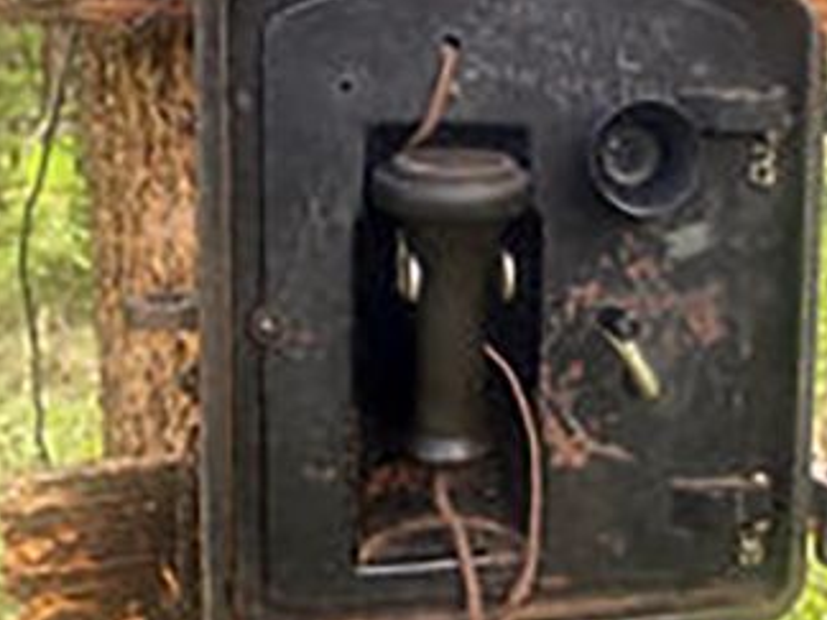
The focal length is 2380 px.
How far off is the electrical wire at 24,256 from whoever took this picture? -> 1.46 metres
